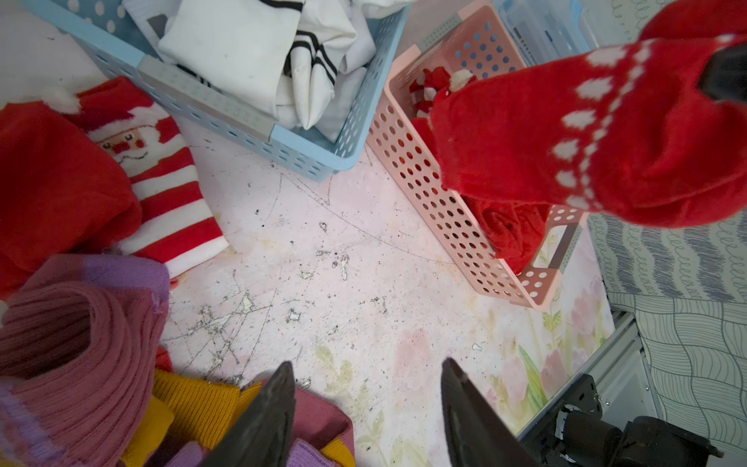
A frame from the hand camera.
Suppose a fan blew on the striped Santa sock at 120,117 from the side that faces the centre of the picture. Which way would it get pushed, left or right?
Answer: left
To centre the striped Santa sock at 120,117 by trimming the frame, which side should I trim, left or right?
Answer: right
